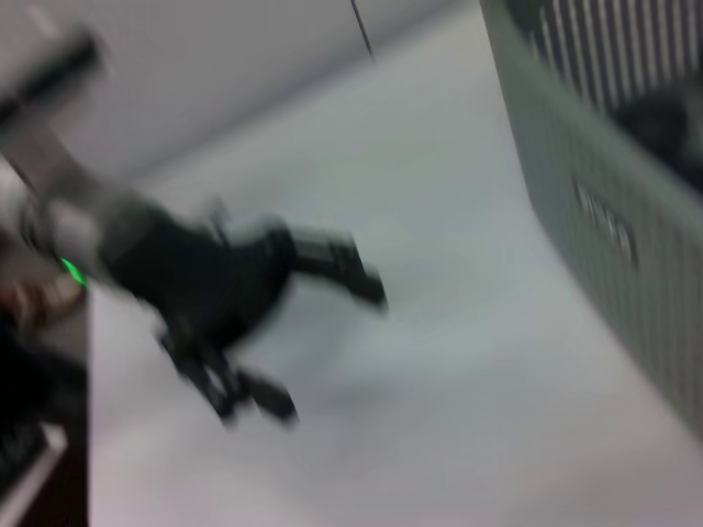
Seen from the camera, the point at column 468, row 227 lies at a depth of 19.3 in.
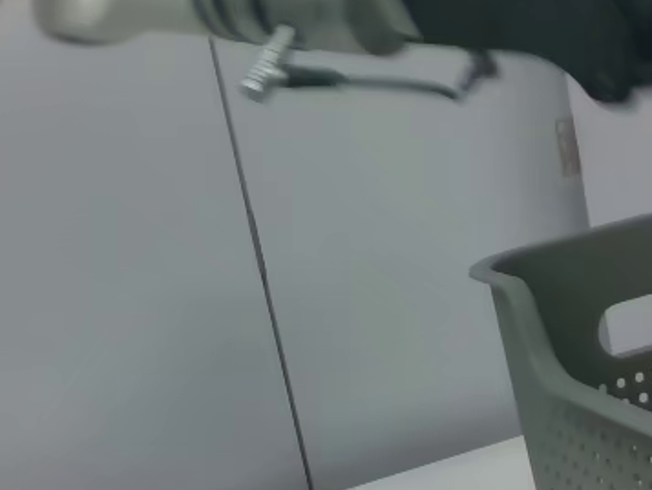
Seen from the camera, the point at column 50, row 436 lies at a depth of 31.9 in.
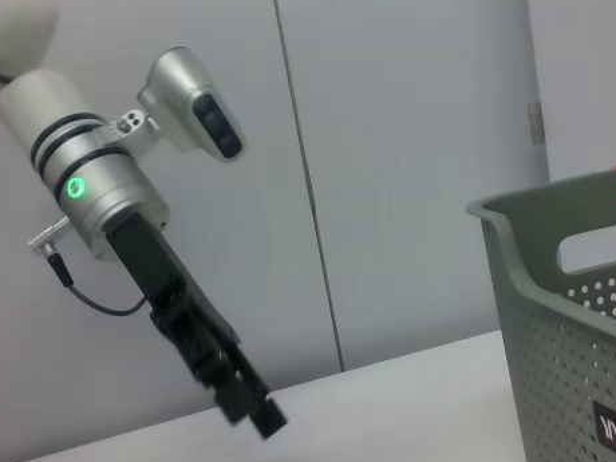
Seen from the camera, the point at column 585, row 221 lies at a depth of 22.0 in.
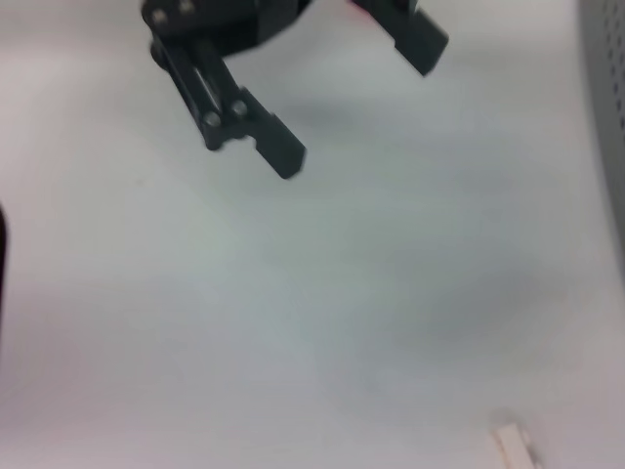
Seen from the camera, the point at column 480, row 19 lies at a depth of 15.1 in.
